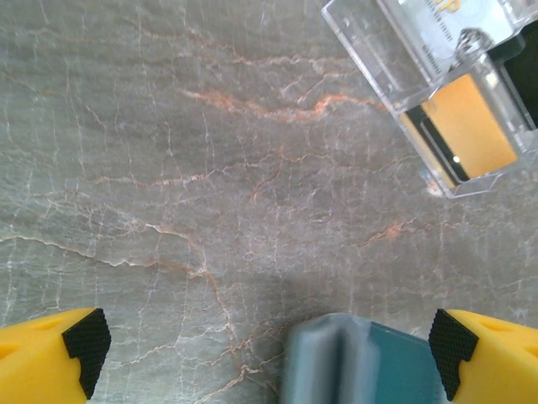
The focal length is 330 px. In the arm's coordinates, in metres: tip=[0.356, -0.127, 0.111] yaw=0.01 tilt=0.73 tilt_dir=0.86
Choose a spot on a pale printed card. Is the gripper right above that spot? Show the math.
Pale printed card: pixel (437, 38)
Going straight down, the gripper lands at: (177, 279)
Offset right in the image ≈ 0.177 m
Offset up in the image ≈ 0.164 m
Image right, in the arm's axes = (cos(yaw), sin(yaw)) = (cos(0.01), sin(0.01)) = (1.000, 0.010)
Image up, in the arm's axes = (-sin(yaw), cos(yaw)) = (-0.010, 1.000)
Move = offset right * image right + offset up * image up = 0.177 * (1.000, 0.010) + 0.164 * (-0.010, 1.000) = (0.175, 0.166) m
Target = tip + move = (0.356, -0.127) + (0.175, 0.166) = (0.531, 0.039) m
Length of the move = sqrt(0.175^2 + 0.166^2) = 0.241 m
Lined up (within 0.02 m)? 0.241 >= 0.02, so no
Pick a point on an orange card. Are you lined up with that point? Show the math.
Orange card: pixel (469, 126)
Going straight down, the gripper lands at: (177, 279)
Offset right in the image ≈ 0.217 m
Offset up in the image ≈ 0.105 m
Image right, in the arm's axes = (cos(yaw), sin(yaw)) = (cos(0.01), sin(0.01)) = (1.000, 0.010)
Image up, in the arm's axes = (-sin(yaw), cos(yaw)) = (-0.010, 1.000)
Move = offset right * image right + offset up * image up = 0.217 * (1.000, 0.010) + 0.105 * (-0.010, 1.000) = (0.216, 0.107) m
Target = tip + move = (0.356, -0.127) + (0.216, 0.107) = (0.572, -0.020) m
Length of the move = sqrt(0.216^2 + 0.107^2) = 0.241 m
Lined up (within 0.02 m)? 0.241 >= 0.02, so no
